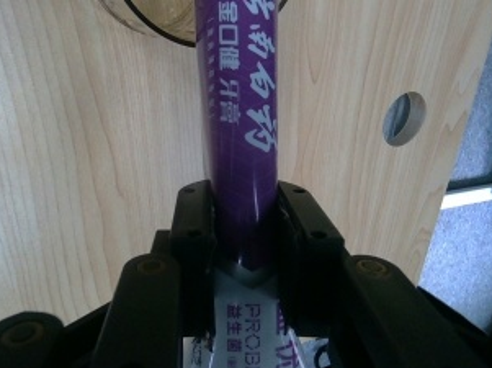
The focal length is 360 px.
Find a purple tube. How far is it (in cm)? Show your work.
Pixel: (236, 23)
Edge pixels: (206, 136), (277, 136)
Size in the image = 277 - 206 = 71 px
Physical size ≈ 1.7 cm
Distance = focal length · physical size / size in the image = 360 · 1.7 / 71 = 8.6 cm
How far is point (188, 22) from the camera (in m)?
0.220
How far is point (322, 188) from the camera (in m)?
0.323
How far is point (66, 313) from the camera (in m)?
0.280
